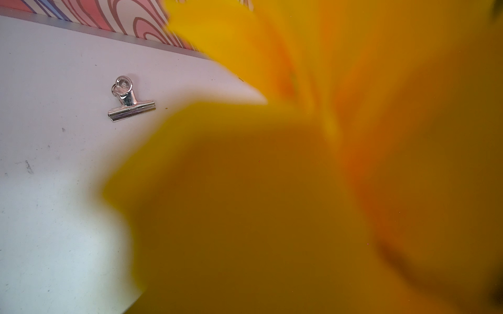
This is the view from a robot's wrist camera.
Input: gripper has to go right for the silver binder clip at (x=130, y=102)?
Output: No
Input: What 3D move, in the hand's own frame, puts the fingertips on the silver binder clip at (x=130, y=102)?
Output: Left by 19.0 cm, then up by 3.2 cm, then forward by 22.0 cm
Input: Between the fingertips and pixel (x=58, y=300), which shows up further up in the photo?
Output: The fingertips
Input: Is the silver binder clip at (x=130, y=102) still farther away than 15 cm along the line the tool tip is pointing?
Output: Yes
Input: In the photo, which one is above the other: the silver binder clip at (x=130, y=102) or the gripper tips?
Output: The silver binder clip at (x=130, y=102)
